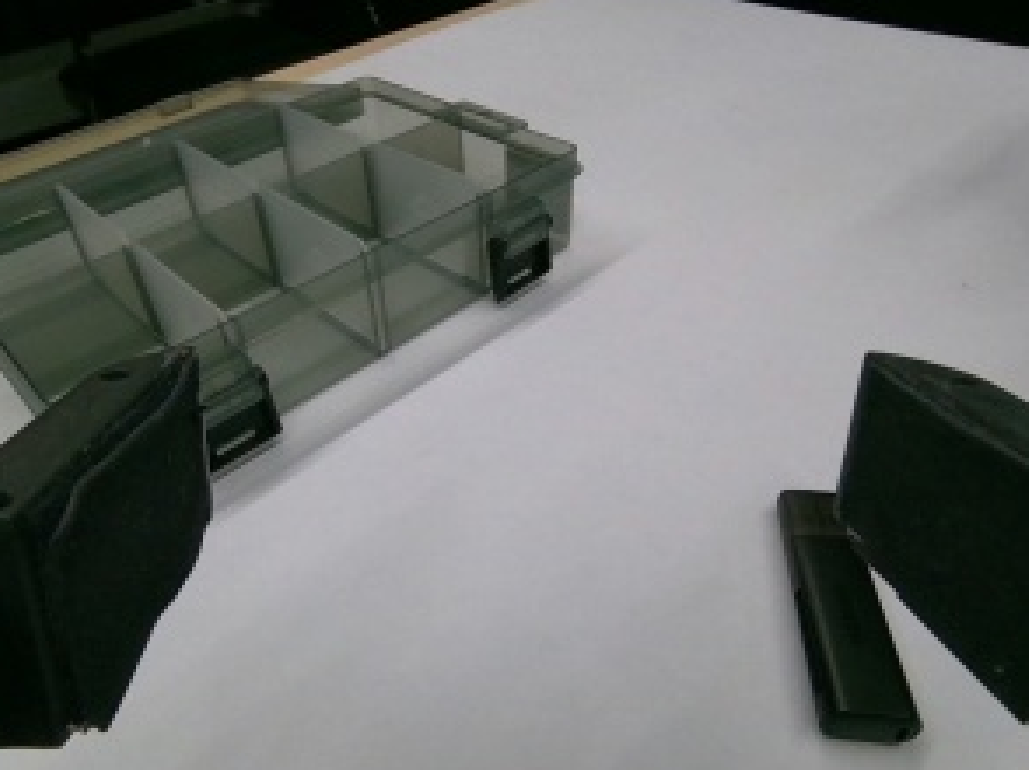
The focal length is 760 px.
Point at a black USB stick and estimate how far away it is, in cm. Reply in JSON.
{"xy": [862, 691], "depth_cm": 15.0}
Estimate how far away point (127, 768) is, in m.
0.155
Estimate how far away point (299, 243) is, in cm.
26.1
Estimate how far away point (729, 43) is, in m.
0.485
